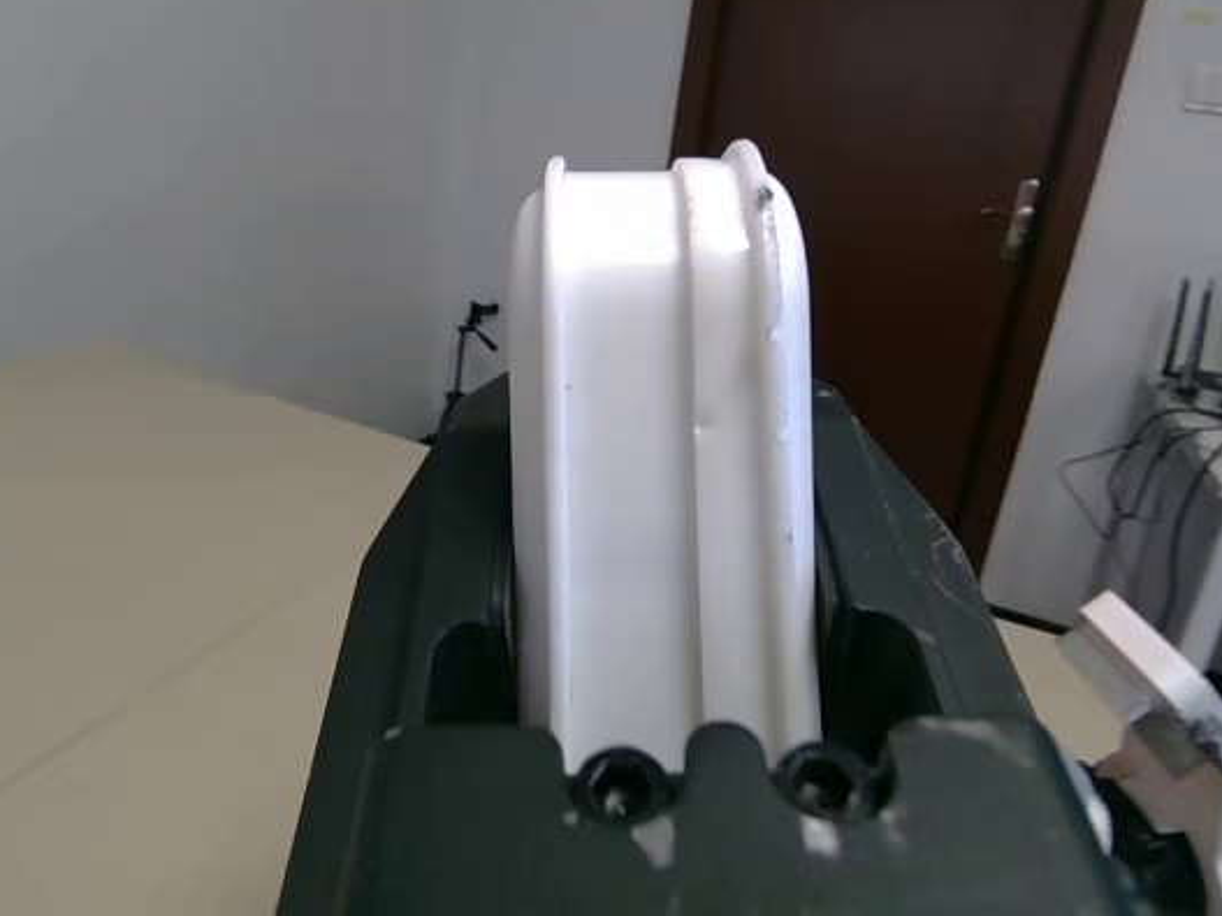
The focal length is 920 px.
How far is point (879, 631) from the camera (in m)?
0.076
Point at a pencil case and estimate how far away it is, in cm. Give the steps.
Pixel: (664, 476)
Edge pixels: (513, 460), (810, 451)
Span in the image = sqrt((810 - 513)^2 + (460 - 451)^2) = 297 px
Real span ≈ 2.7 cm
Depth = focal length * real span / span in the image = 920 * 2.7 / 297 = 8.4 cm
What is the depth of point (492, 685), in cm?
8.1
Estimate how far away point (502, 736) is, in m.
0.067
